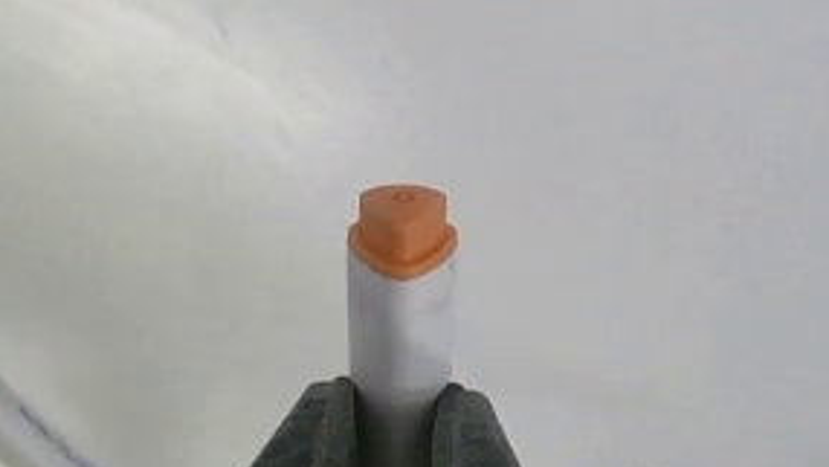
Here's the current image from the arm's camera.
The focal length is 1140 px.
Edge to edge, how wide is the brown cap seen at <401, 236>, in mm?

About 12 millimeters, judging by the image.

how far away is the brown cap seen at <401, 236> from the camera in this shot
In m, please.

Approximately 0.129 meters.

